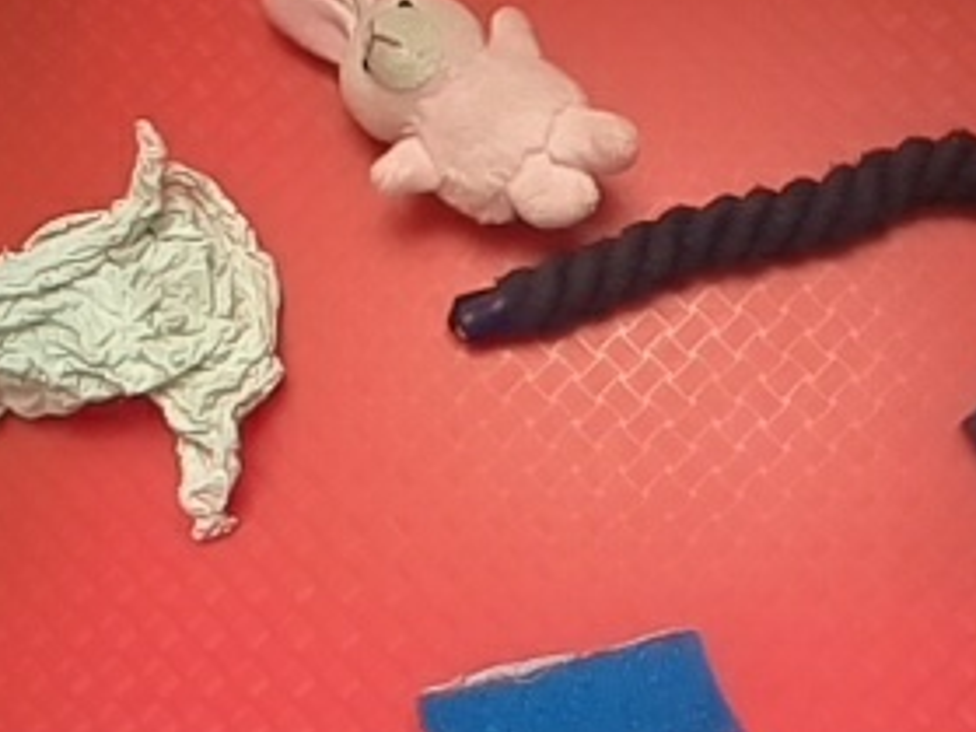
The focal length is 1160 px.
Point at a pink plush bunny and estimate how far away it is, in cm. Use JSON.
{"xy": [456, 96], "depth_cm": 31.0}
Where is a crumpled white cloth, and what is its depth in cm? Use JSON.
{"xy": [96, 316], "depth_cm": 31.7}
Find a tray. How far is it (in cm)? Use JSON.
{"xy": [729, 471], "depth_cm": 32.5}
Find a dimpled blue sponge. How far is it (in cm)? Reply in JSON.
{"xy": [582, 716], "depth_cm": 29.8}
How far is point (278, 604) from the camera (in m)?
0.33
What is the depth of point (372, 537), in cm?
32.6
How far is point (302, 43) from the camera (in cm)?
33.3
